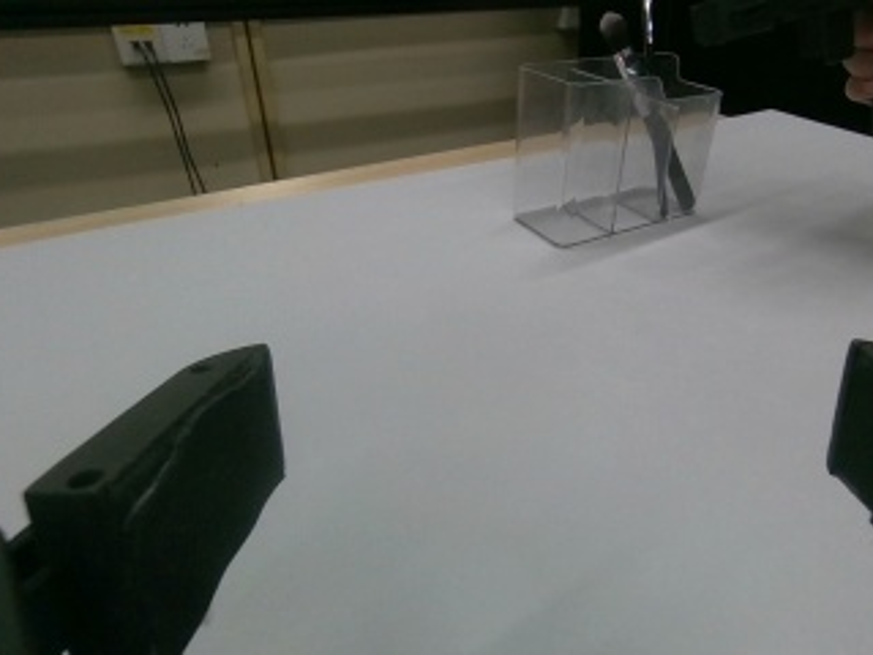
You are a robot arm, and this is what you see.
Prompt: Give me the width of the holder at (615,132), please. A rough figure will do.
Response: Around 0.13 metres across.

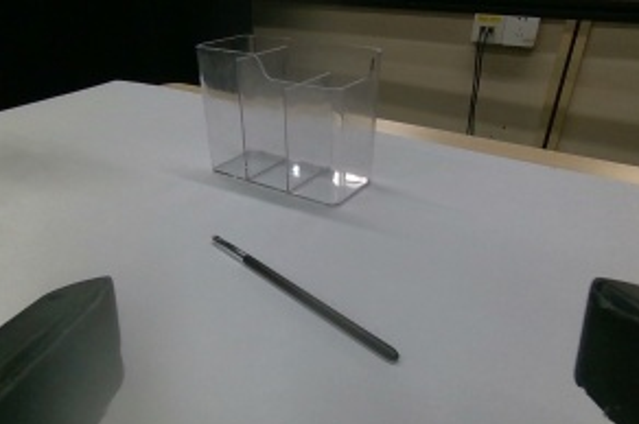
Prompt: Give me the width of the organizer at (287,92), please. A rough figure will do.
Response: Around 0.13 metres across.

